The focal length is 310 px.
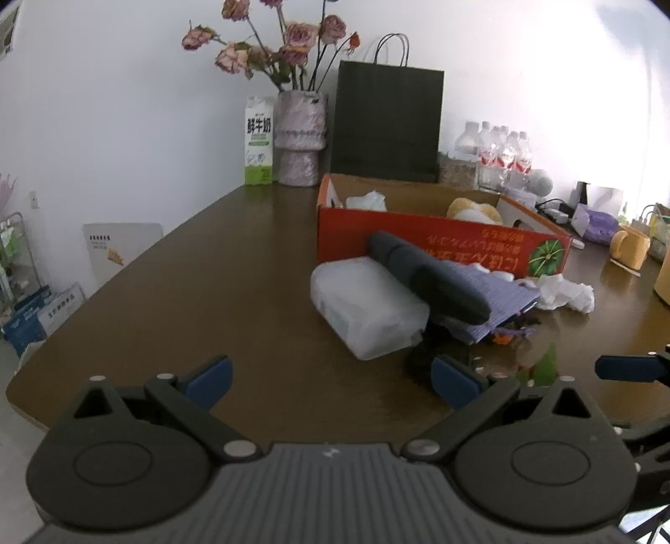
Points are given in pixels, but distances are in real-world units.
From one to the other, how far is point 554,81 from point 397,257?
3.099 ft

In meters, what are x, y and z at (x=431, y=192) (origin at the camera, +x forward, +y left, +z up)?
(0.524, -0.175, 0.156)

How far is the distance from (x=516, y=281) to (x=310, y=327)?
0.245 metres

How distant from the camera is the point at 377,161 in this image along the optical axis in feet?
2.330

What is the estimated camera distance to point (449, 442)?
0.060 meters

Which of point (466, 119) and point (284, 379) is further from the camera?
point (466, 119)

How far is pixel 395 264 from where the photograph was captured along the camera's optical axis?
235 millimetres

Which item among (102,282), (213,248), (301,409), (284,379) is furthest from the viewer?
(102,282)

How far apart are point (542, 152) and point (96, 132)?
1505mm

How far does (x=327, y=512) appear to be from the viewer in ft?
0.135

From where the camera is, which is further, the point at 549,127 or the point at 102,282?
the point at 102,282

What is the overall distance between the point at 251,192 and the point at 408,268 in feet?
1.877

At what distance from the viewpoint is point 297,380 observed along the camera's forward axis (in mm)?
208

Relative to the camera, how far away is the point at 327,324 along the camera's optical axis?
267 mm

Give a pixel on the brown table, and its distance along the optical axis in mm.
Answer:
[218,293], 301 mm

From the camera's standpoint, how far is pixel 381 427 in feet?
0.572

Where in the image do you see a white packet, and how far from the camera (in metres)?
[369, 306], 0.225 metres

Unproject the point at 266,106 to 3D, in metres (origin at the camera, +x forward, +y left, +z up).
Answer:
(0.686, 0.167, 0.433)

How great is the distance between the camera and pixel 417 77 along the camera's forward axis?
1.994ft
